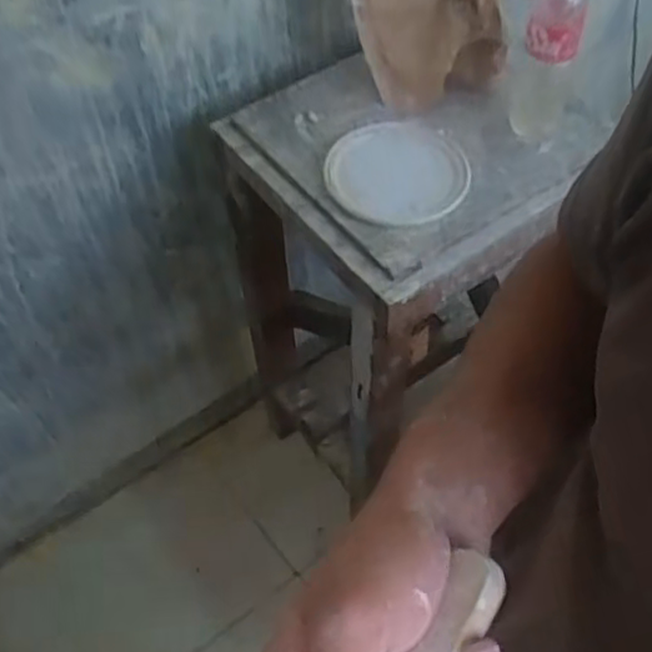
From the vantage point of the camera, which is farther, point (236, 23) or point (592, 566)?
point (236, 23)

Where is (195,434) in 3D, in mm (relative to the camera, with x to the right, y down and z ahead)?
(-284, 240, 1662)

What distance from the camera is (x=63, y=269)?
1167 mm

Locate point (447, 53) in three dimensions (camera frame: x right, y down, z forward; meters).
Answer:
(0.172, -0.379, 1.071)

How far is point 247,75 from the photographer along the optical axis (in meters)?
1.13

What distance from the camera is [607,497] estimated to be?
1.001ft

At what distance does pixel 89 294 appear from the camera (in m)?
1.23

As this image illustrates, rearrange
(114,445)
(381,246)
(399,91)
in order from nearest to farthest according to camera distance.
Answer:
(381,246) → (399,91) → (114,445)

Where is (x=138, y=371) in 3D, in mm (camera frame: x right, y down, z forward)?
(-341, 86, 1401)

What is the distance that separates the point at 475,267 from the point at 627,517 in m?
0.66

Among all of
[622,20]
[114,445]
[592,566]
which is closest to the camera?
[592,566]

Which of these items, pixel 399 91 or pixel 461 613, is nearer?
pixel 461 613

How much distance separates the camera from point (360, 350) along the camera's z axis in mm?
1054

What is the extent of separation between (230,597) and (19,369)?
619mm

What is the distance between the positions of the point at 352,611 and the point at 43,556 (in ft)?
4.64

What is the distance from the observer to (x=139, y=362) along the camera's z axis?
1.39 metres

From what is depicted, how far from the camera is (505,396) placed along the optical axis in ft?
1.20

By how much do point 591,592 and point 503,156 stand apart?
2.431 ft

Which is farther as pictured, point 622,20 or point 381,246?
point 622,20

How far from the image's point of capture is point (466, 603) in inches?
10.63

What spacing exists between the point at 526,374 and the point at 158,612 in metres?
1.30

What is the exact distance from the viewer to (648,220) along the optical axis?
0.884ft

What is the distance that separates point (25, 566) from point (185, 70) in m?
1.00
